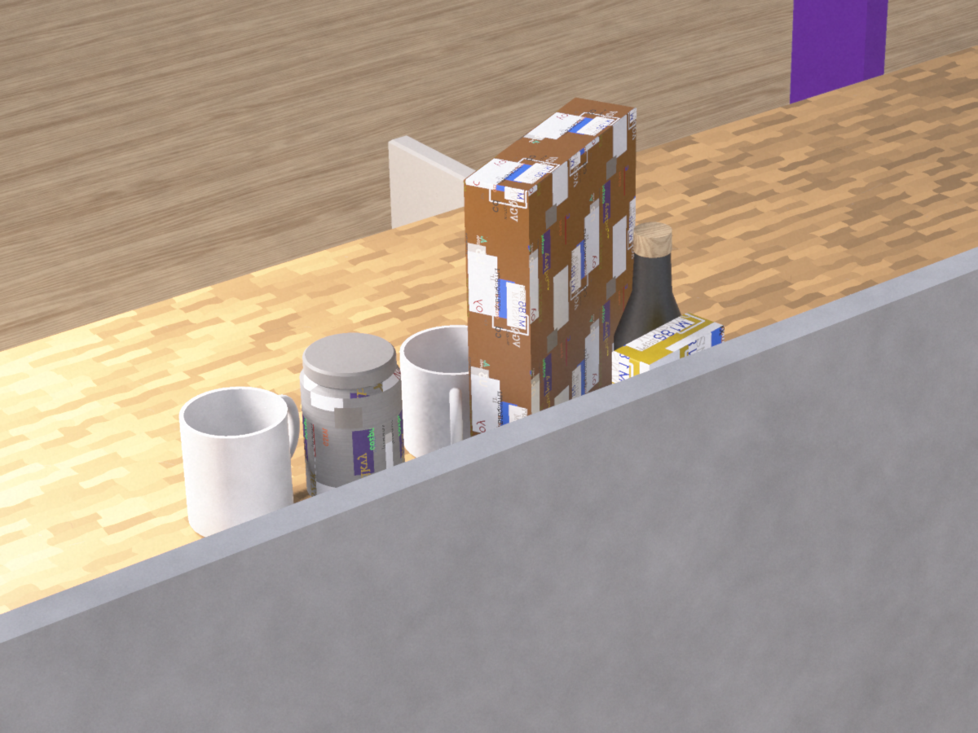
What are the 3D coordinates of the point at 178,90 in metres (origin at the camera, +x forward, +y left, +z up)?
(4.631, 0.590, 0.525)

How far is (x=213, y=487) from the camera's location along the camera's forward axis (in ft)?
6.285

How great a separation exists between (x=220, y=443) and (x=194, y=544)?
2.700 feet

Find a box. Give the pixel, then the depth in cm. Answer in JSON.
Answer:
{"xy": [549, 261], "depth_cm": 192.2}

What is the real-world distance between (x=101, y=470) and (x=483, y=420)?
33.2cm

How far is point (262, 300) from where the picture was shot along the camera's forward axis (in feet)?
7.654

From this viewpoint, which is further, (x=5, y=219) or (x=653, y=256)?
(x=5, y=219)

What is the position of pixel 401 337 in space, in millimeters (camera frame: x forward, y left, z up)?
(2257, 81, 27)

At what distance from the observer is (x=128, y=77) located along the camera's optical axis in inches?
185.02

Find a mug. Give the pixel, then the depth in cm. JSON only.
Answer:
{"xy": [237, 455], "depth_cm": 190.0}

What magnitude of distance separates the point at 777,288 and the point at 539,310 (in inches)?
18.66

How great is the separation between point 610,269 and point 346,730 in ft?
3.065

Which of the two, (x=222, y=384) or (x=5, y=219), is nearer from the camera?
(x=222, y=384)

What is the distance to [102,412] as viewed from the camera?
2.139 m

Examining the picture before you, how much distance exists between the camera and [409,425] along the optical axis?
6.709ft

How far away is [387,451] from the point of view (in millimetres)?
1955

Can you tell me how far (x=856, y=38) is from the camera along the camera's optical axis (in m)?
3.986

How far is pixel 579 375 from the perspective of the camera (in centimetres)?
201.9

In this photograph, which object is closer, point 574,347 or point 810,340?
point 810,340
